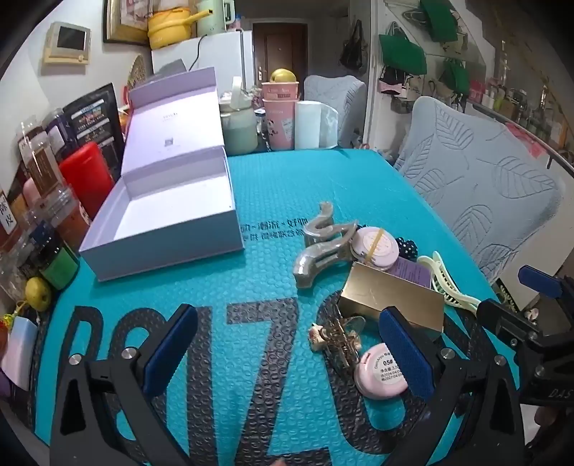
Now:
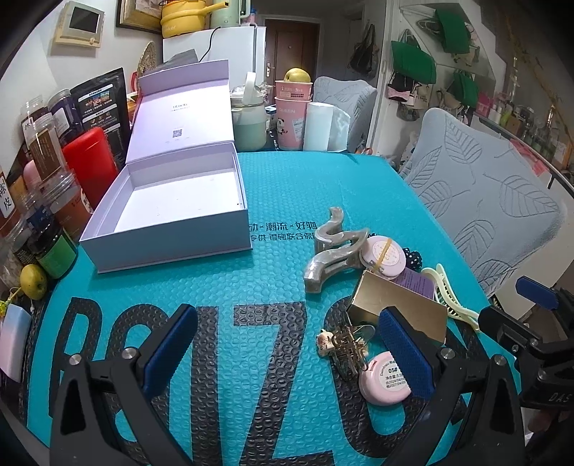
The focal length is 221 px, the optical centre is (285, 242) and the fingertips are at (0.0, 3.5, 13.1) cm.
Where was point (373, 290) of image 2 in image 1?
[363, 280]
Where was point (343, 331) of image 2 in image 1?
[334, 324]
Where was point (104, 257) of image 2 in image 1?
[104, 266]
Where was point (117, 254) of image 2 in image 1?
[115, 262]
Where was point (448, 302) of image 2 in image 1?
[446, 290]
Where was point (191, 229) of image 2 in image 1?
[185, 233]
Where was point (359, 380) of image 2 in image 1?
[354, 374]
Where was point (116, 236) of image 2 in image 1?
[114, 244]
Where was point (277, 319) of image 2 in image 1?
[269, 315]
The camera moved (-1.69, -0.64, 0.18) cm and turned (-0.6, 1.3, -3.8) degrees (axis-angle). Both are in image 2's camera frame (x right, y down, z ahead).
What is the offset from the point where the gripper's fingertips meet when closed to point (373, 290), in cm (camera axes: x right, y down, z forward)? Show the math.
Same point in image 1: (363, 280)
Lens distortion: too large to triangulate
Estimated depth ≈ 18.4 cm
Right of the camera ≈ 7.9 cm
Down from the camera ≈ 4.3 cm
From the fingertips = (right, down, depth) - fingertips = (7.9, 4.3, 18.4) - (0.0, 3.5, 13.1) = (7.9, 0.8, 5.3) cm
Would the fingertips close on that exact spot? no
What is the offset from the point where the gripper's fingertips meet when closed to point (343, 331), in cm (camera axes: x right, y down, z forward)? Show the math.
Same point in image 1: (334, 324)
Lens distortion: too large to triangulate
Estimated depth ≈ 16.5 cm
Right of the camera ≈ 4.7 cm
Down from the camera ≈ 7.3 cm
From the fingertips = (right, down, depth) - fingertips = (4.7, 7.3, 16.5) - (0.0, 3.5, 13.1) = (4.7, 3.8, 3.4) cm
Would the fingertips close on that exact spot? no
